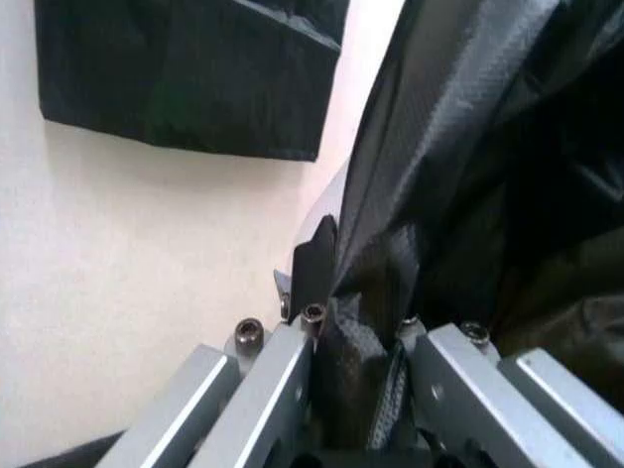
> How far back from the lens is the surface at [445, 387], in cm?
That's 7.7 cm.
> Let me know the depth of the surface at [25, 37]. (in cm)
Maybe 26.9 cm.
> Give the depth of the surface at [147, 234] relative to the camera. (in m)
That's 0.391 m.
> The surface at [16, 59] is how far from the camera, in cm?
I'd say 27.1 cm.
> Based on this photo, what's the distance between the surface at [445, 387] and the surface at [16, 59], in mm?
Roughly 371 mm.
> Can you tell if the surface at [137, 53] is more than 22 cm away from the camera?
Yes.
